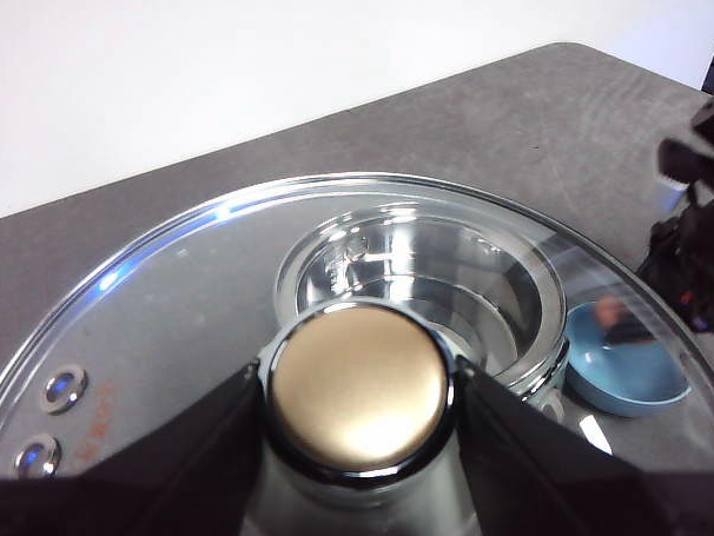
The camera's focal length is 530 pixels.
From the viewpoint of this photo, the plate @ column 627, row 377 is 49.4 cm away.
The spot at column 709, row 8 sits 132.3 cm from the camera.
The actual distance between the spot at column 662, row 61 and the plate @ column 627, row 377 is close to 118.0 cm.
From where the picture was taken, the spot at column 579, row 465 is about 8.0 cm away.
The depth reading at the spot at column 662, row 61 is 135.0 cm.
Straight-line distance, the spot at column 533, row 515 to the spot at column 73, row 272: 71.0 cm.
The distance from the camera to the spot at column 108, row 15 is 68.6 cm.
